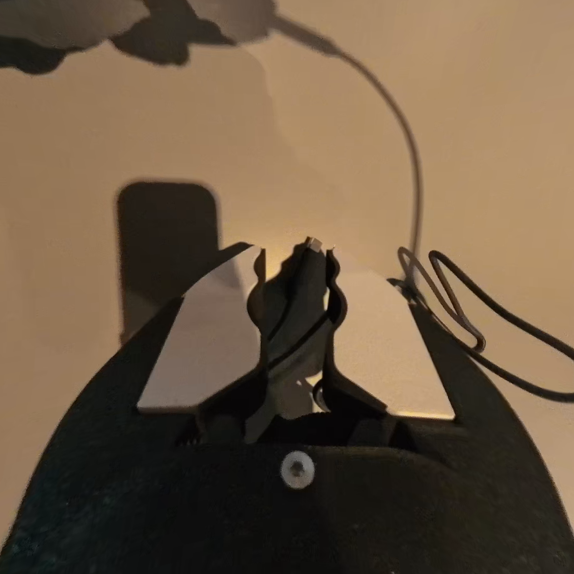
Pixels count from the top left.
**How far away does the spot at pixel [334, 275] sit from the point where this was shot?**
113 millimeters.

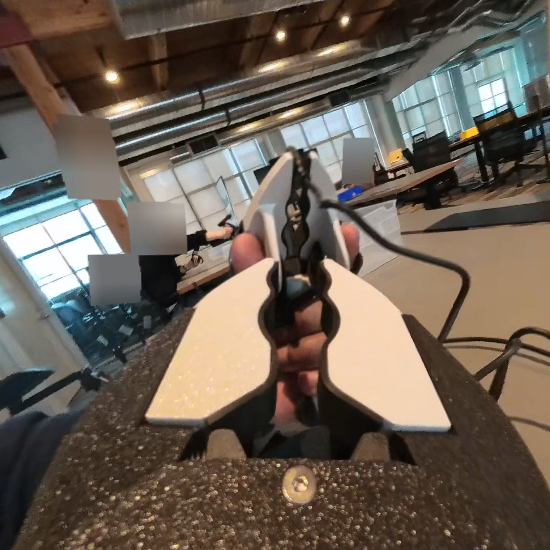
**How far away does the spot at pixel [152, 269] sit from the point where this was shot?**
2079 millimeters.

